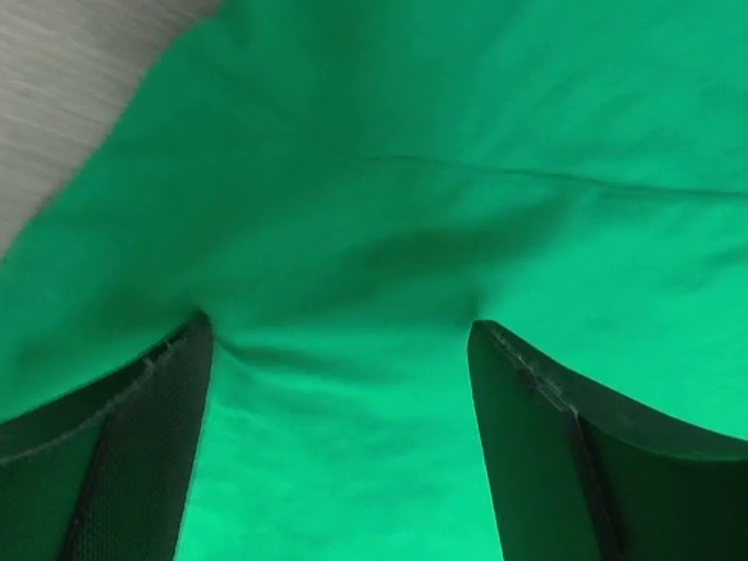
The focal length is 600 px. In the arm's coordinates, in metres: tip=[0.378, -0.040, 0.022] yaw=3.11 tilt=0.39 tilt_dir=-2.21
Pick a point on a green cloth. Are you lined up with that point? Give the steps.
Green cloth: pixel (541, 112)
Spot straight below the gripper: (342, 322)
Error right in the picture ≈ 0.047 m
Error up in the picture ≈ 0.051 m
Picture right, in the arm's axes = (cos(yaw), sin(yaw)) = (cos(3.11), sin(3.11)) = (-1.000, 0.032)
Picture up, in the arm's axes = (-sin(yaw), cos(yaw)) = (-0.032, -1.000)
Move = error right × picture right + error up × picture up = 0.047 × (-1.000, 0.032) + 0.051 × (-0.032, -1.000) = (-0.049, -0.049) m
New position = tip + move = (0.378, -0.040) + (-0.049, -0.049) = (0.329, -0.089) m
Length of the move = √((-0.049)² + (-0.049)²) = 0.069 m
Lined up (within 0.02 m)? 0.069 ≥ 0.02, so no
